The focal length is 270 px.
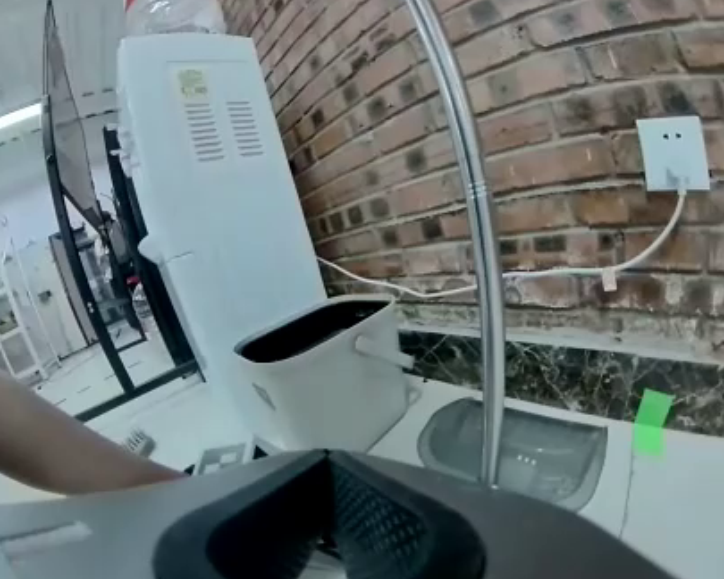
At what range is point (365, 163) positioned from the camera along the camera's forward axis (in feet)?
1.765

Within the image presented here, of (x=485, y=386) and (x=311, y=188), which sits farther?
(x=311, y=188)

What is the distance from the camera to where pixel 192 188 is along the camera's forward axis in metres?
0.393

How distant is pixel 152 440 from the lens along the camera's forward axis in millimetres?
505

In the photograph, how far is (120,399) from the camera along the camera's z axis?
2.052 ft

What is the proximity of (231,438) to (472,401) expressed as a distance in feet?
1.640

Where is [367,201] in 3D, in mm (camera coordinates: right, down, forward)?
(13, -187, 568)

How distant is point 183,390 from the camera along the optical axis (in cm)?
75.5

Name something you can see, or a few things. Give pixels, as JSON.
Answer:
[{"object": "water dispenser", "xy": [208, 172]}]

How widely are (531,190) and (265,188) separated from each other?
0.444 m

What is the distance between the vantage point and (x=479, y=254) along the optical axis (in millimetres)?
179

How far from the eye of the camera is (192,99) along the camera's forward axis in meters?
0.383

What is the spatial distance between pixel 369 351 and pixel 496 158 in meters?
0.345

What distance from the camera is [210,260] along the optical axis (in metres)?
0.416

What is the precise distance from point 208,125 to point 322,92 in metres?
0.268

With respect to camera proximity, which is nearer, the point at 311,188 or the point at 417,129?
the point at 417,129

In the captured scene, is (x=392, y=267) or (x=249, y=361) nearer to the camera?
(x=249, y=361)

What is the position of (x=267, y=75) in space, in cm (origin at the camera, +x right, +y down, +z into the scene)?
(-24.0, -59.6, 62.5)
